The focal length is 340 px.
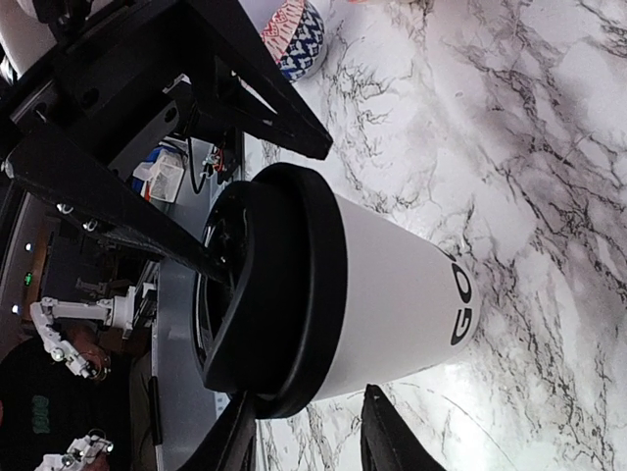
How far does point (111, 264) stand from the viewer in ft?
9.540

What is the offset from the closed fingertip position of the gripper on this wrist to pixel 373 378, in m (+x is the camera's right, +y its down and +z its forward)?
(0.022, -0.003, 0.011)

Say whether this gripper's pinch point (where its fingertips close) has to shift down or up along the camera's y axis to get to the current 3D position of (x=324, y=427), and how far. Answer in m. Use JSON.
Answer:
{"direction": "down", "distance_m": 0.093}

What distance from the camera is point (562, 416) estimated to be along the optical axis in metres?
0.103

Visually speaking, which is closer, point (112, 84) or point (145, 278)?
point (112, 84)

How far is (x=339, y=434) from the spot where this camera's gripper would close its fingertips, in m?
0.150

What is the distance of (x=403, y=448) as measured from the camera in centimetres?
6.1

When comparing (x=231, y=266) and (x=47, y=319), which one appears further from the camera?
(x=47, y=319)

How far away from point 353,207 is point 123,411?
107.7 centimetres

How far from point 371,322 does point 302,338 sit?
0.023 metres

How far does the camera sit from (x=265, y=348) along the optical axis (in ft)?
0.271

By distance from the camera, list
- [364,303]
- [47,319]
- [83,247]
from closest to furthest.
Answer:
1. [364,303]
2. [47,319]
3. [83,247]

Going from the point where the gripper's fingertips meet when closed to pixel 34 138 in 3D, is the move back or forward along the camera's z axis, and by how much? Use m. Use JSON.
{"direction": "back", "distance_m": 0.019}

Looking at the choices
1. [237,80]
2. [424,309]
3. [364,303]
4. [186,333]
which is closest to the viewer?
[364,303]

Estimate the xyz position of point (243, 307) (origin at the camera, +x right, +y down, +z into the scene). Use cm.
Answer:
(-1.5, 1.8, 7.9)

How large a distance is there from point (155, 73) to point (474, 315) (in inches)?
7.26

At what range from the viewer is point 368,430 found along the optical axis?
3.27 inches

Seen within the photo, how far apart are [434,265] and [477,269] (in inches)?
2.04

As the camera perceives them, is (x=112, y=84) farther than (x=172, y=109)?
No

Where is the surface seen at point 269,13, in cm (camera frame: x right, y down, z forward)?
(-6.9, -42.3, 55.5)

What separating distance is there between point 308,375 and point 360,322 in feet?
0.065

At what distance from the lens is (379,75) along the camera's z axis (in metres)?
0.256

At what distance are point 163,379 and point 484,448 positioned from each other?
65.9 cm

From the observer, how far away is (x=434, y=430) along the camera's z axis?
0.155 meters

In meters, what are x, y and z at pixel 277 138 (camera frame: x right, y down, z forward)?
(-0.012, -0.039, 0.136)

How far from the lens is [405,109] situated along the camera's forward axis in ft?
0.741

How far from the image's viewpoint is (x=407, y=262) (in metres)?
0.111
